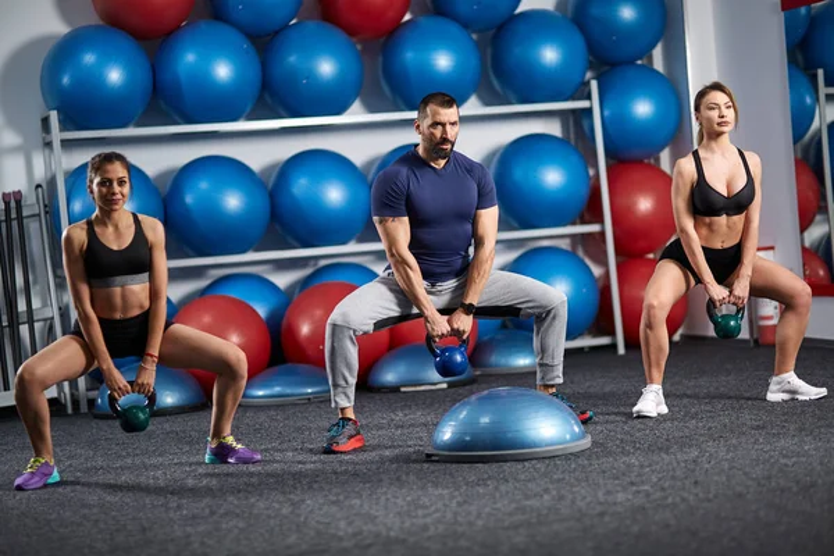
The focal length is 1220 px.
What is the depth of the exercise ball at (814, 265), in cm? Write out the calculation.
Edges: (809, 248), (809, 284)
True size ≈ 21.5 cm
Size in pixels = 284 − 248 = 36 px
Depth = focal length × true size / size in pixels = 1220 × 21.5 / 36 = 728.6 cm
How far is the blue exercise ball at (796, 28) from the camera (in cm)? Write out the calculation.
Edges: (790, 9), (793, 49)
True size ≈ 23.6 cm
Size in pixels = √((793 − 790)² + (49 − 9)²) = 40 px
Depth = focal length × true size / size in pixels = 1220 × 23.6 / 40 = 719.8 cm
